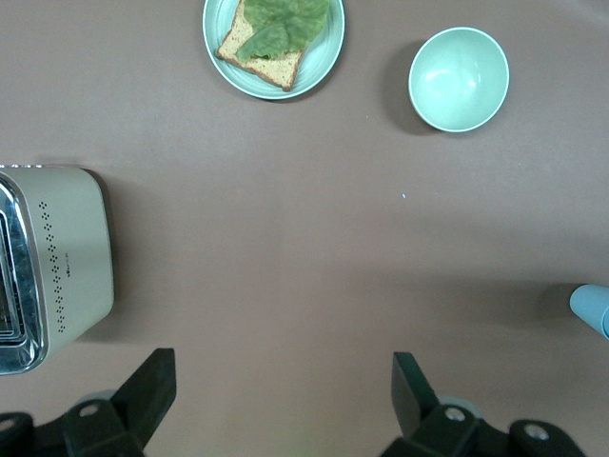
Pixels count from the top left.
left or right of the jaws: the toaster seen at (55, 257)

left

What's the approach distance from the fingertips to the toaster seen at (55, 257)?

11.6 inches

